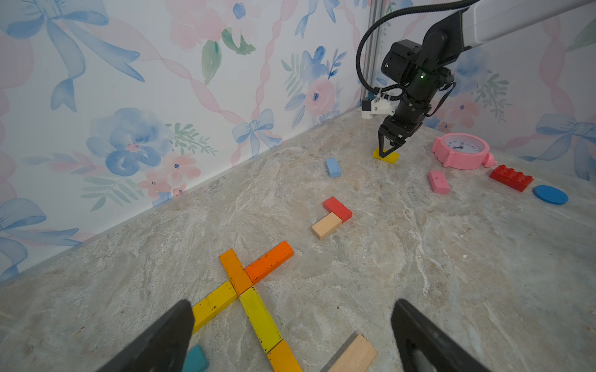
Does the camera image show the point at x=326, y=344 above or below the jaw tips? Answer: below
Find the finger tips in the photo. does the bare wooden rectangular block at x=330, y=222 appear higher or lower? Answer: higher
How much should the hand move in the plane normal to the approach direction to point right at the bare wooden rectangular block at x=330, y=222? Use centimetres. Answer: right: 7.4; down: 16.3
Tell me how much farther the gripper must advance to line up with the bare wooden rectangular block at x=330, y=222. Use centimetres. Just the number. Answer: 28.8
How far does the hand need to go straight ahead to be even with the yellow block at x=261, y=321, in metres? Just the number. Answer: 0.131
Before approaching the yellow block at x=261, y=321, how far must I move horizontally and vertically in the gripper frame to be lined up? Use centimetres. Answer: left: 4.8; down: 21.6
